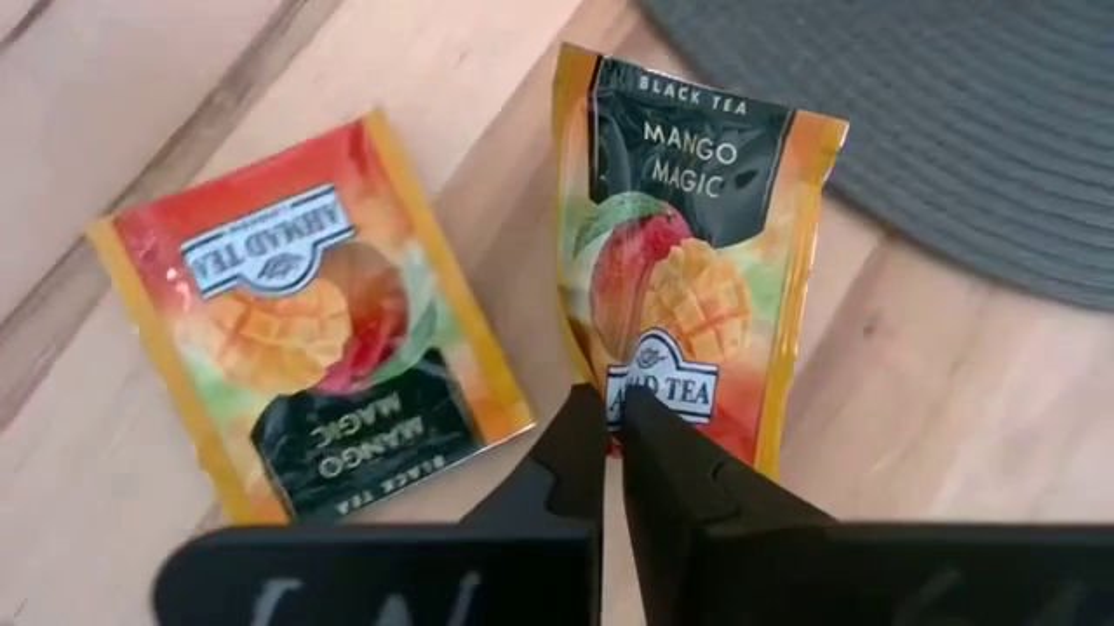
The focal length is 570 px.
1. Before I do anything, I need to know how wide the orange-yellow tea sachet located at <284, 270> is.
Approximately 6.3 cm.
2. Checking: how far is the orange-yellow tea sachet located at <284, 270> from my camera right now?
Approximately 11.6 cm.
